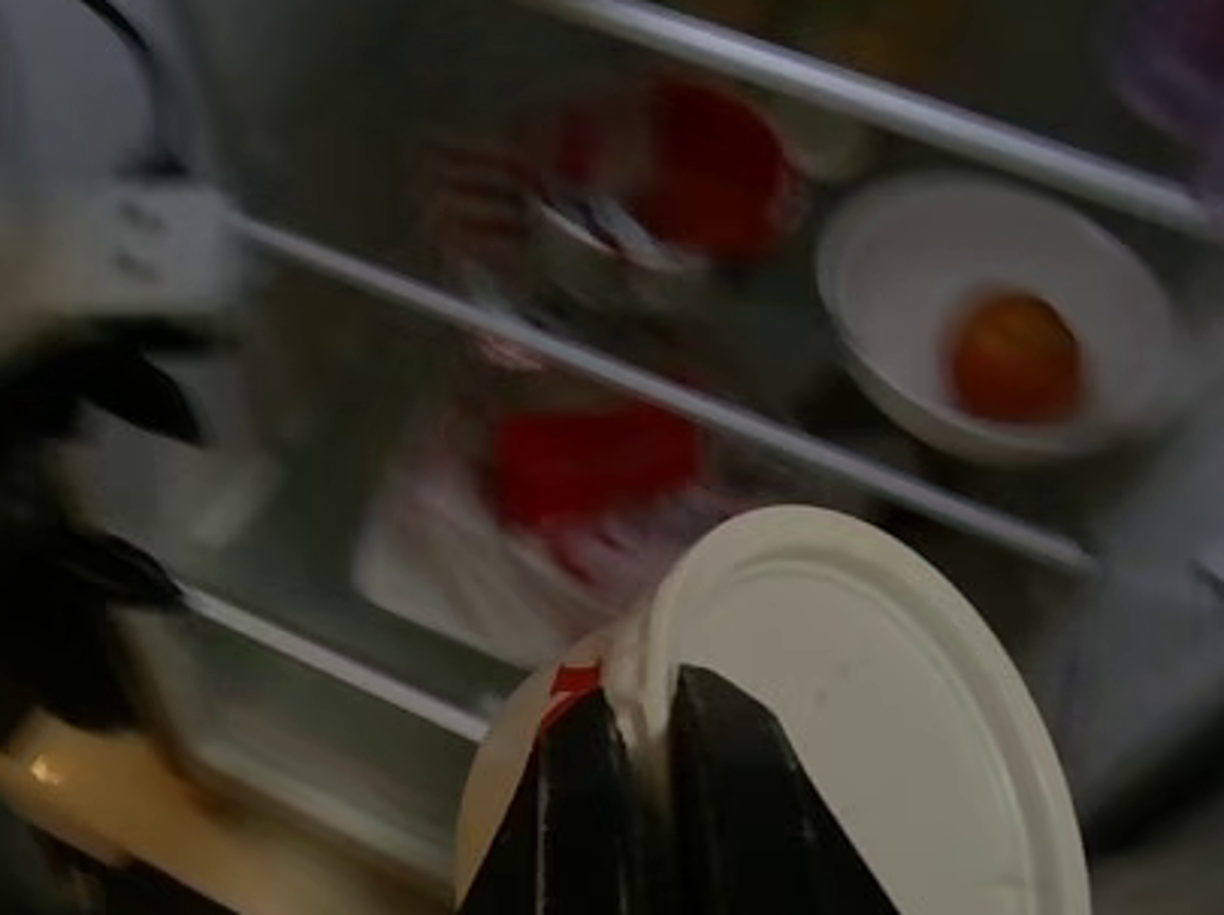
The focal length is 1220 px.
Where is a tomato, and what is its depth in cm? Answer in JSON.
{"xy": [1013, 363], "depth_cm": 52.3}
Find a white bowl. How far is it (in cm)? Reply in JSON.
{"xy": [1080, 273], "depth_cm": 55.2}
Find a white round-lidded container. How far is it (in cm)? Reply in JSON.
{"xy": [908, 714], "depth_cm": 15.2}
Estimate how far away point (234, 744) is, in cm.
84.6
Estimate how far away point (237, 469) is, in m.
0.743
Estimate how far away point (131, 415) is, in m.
0.429
